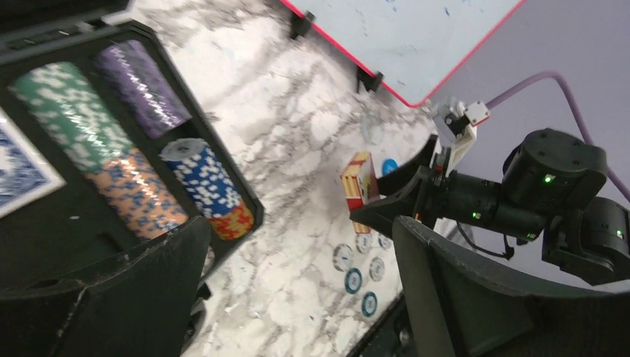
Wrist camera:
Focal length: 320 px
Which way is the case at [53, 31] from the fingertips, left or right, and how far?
Something like 6.7 inches to the left.
